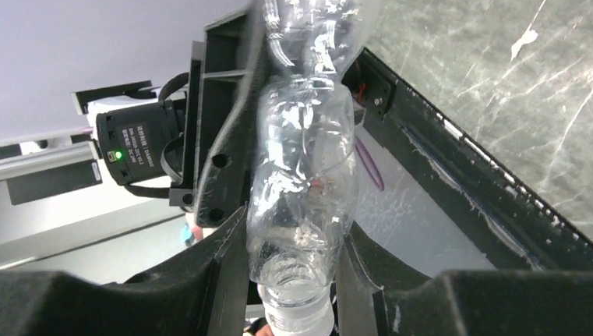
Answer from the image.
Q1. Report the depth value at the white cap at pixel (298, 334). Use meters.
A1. 0.141 m

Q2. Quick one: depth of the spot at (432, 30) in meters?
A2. 0.416 m

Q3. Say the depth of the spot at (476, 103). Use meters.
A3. 0.386 m

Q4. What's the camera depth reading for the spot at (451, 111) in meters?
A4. 0.424 m

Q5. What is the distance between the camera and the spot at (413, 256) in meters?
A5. 0.580 m

